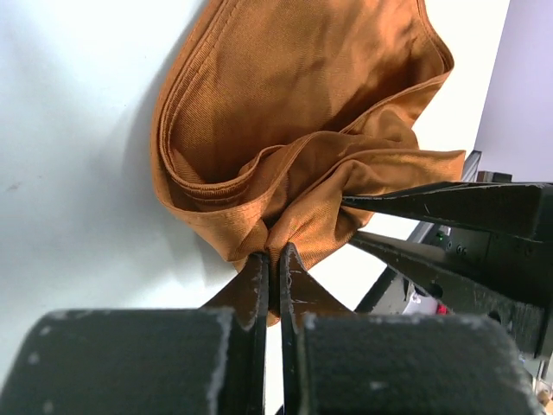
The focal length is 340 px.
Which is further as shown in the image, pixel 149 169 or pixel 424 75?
pixel 424 75

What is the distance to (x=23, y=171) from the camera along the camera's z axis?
3.55 inches

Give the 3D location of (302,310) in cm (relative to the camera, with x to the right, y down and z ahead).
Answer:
(0.6, 2.4, 7.7)

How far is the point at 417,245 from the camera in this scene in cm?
18.8

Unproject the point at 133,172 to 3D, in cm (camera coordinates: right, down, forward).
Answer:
(-4.8, -1.2, 11.5)

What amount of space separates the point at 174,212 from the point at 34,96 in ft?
0.169

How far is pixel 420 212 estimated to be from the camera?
176mm

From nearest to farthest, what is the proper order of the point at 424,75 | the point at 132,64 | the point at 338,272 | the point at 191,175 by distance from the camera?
the point at 132,64
the point at 191,175
the point at 424,75
the point at 338,272

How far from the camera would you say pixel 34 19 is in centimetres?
8.3

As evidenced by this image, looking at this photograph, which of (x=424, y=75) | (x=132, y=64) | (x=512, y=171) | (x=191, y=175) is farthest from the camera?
(x=512, y=171)

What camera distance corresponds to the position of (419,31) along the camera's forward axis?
236 millimetres

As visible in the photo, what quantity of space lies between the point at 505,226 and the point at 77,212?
0.549 feet

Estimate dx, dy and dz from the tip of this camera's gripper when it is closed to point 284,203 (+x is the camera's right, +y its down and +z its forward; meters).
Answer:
(0.006, -0.019, 0.019)

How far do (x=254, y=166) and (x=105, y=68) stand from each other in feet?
0.221

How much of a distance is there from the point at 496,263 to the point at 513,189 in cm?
3.7

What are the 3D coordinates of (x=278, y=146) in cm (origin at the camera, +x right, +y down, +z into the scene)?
(0.2, -2.9, 16.1)

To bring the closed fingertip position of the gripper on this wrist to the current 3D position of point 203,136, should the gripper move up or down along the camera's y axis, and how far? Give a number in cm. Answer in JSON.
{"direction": "up", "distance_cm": 4.5}

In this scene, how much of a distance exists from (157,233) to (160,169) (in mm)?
27

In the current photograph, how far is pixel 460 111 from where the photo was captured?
47.5cm

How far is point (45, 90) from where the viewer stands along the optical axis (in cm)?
8.9

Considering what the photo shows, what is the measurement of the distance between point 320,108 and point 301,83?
0.020 metres

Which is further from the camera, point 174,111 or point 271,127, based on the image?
point 271,127

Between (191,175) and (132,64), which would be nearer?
(132,64)

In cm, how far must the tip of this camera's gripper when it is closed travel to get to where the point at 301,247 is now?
2.7

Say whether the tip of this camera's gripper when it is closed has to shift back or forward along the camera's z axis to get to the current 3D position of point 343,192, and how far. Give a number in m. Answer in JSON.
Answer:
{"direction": "forward", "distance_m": 0.044}

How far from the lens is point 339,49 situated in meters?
0.179

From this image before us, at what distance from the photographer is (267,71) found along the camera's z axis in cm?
14.8
